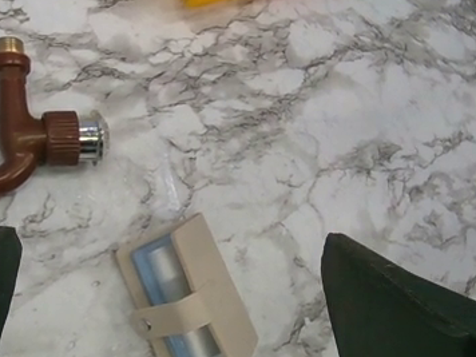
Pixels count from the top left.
The brown tap at (28, 135) closer than 54 cm to the fingertips?
Yep.
Approach-axis distance from fingertips to the card holder at (210, 297), please. Answer in cm.
Ignoring sideways offset, the card holder at (210, 297) is ahead of the fingertips along the approach axis by 8.2 cm.
I need to center on the card holder at (210, 297). Shift left or right?
Relative to the end effector, the card holder at (210, 297) falls on the right.
